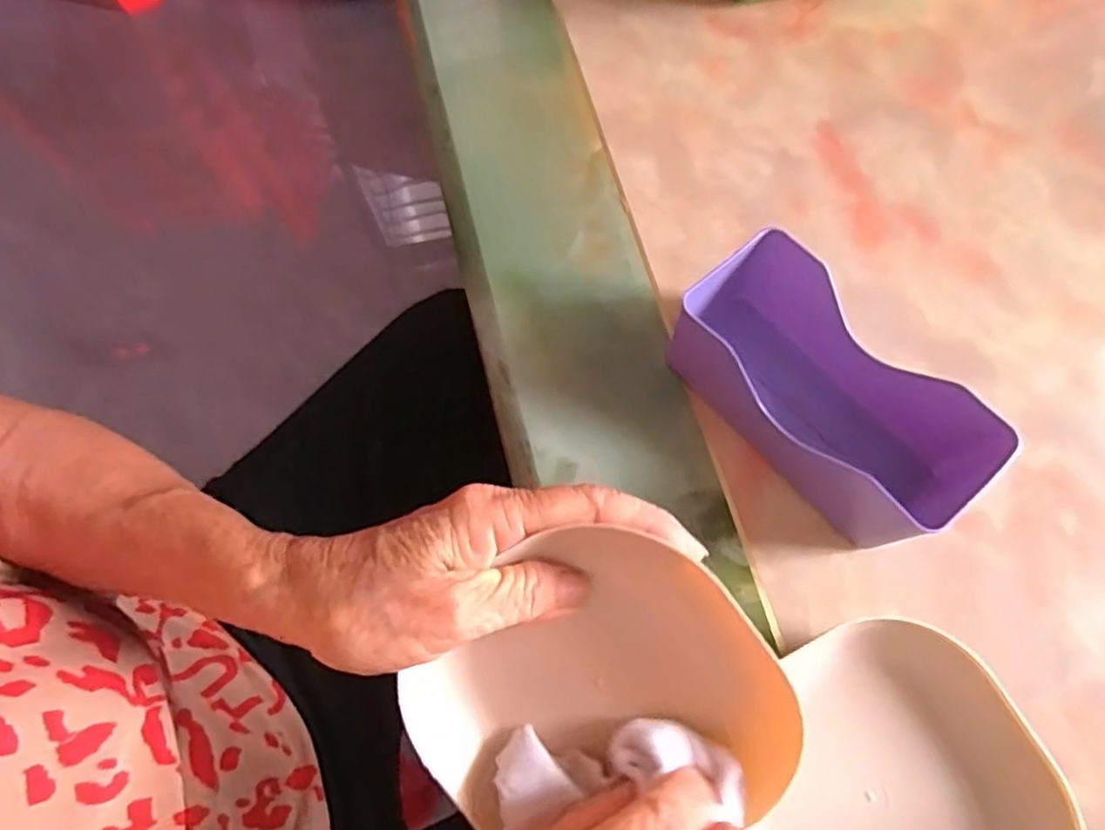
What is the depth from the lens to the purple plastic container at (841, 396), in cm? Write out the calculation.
Edges: (695, 283), (960, 514)
Physical size parallel to the image plane ~ 16.9 cm
Apparent size = sqrt((960 - 695)**2 + (514 - 283)**2) = 352 px
Focal length ~ 680 px
Depth = focal length * physical size / apparent size = 680 * 16.9 / 352 = 32.6 cm
